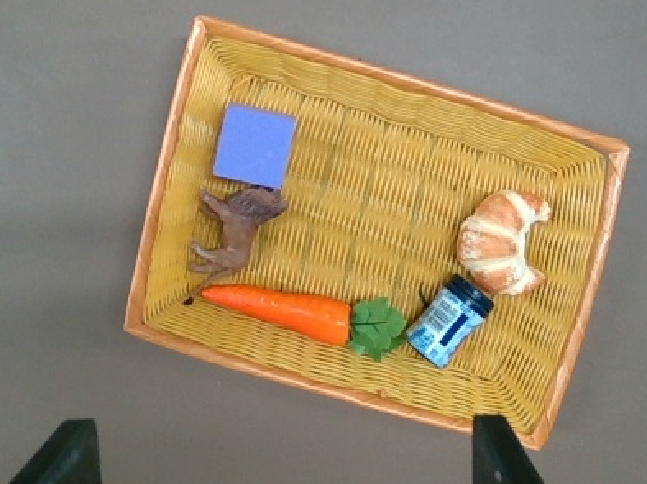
Estimate how far from the lens the yellow basket is.
1: 37.0 centimeters
2: 59.3 centimeters
3: 23.1 centimeters
4: 14.4 centimeters
2
Estimate how far from the lens the croissant is.
1: 55.9 centimeters
2: 18.9 centimeters
3: 96.3 centimeters
4: 32.5 centimeters
1
Estimate how far from the lens the purple cube is.
1: 52.9 centimeters
2: 30.4 centimeters
1
What does the purple cube measure across?
1: 12.2 centimeters
2: 2.8 centimeters
3: 1.3 centimeters
4: 5.9 centimeters
4
